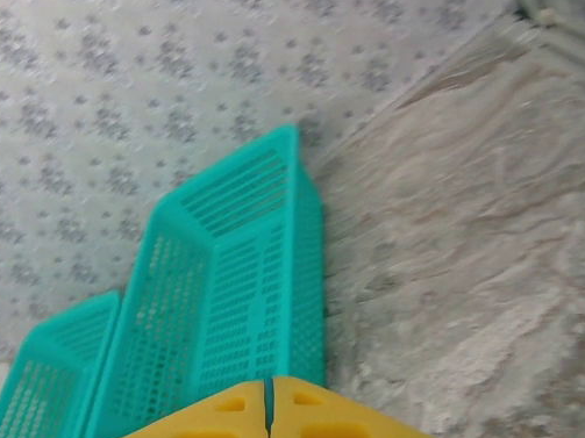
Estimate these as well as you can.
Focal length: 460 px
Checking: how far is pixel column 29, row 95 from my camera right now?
518 millimeters
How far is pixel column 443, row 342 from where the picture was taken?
389 millimeters
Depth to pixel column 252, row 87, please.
578 millimeters
